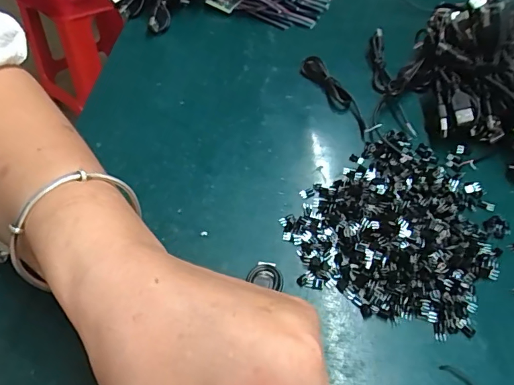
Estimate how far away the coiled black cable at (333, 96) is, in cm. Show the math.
Edges: (304, 59), (365, 129)
Real size ≈ 9.1 cm
Apparent size = √((365 − 304)² + (129 − 59)²) = 93 px
Focal length ≈ 430 px
Distance = focal length × real size / apparent size = 430 × 9.1 / 93 = 42.1 cm
